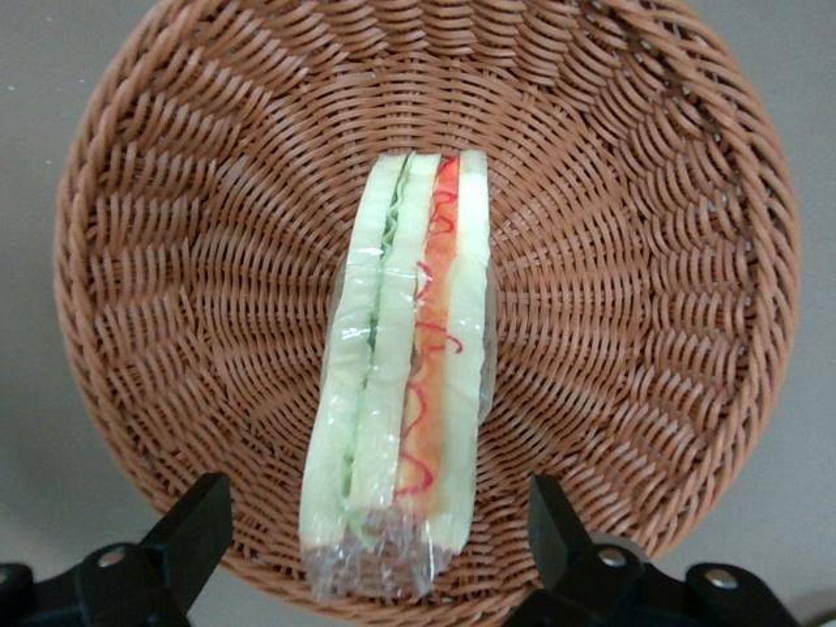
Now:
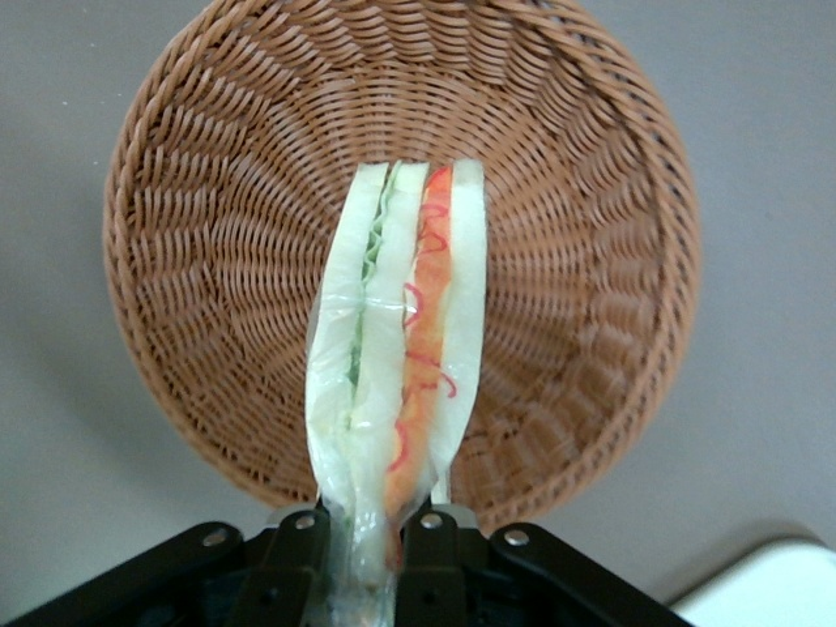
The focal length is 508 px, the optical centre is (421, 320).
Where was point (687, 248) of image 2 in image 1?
[785, 285]
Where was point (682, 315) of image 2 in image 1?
[774, 367]
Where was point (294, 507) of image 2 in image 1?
on the gripper
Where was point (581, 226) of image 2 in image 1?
[637, 254]
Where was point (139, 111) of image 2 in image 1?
[106, 97]
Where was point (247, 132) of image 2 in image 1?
[241, 131]
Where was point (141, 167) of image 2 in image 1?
[107, 168]
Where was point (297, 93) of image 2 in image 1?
[304, 87]
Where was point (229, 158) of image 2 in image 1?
[217, 162]
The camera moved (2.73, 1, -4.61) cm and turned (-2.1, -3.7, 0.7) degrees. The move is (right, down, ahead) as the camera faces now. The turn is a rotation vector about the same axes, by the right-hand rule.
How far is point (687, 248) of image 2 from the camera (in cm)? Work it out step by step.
In image 1: (785, 285)
Lens distortion: small
Corrected for the turn = (785, 285) rotated by (2.1, 3.7, -0.7) degrees = (838, 259)
Disparity in x = 838 - 687 = 151 px
Pixels from centre = 838 - 421 = 417 px
Depth = (focal length × move right - pixels from centre × move ahead) / disparity = (508 × 2.73 - 417 × (-4.61)) / 151 = (1386.84 - (-1922.37)) / 151 = 3309.21 / 151 = 21.9 cm
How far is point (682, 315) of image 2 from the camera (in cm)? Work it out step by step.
In image 1: (774, 367)
Lens distortion: small
Corrected for the turn = (774, 367) rotated by (2.1, 3.7, -0.7) degrees = (824, 345)
Disparity in x = 824 - 682 = 142 px
Pixels from centre = 824 - 421 = 403 px
Depth = (focal length × move right - pixels from centre × move ahead) / disparity = (508 × 2.73 - 403 × (-4.61)) / 142 = (1386.84 - (-1857.83)) / 142 = 3244.67 / 142 = 22.8 cm
